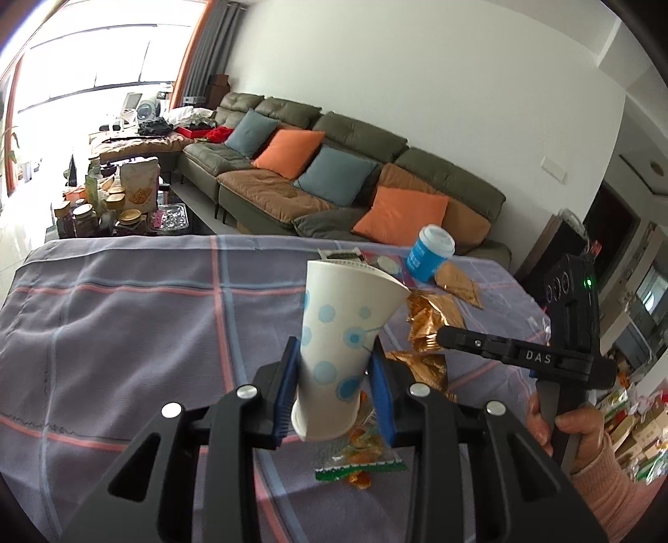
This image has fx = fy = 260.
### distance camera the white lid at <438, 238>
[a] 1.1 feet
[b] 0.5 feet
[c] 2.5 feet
[a] 1.1 feet

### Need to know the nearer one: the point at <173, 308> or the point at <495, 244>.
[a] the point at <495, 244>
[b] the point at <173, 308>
[b] the point at <173, 308>

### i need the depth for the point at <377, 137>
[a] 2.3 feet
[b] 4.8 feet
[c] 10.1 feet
[b] 4.8 feet

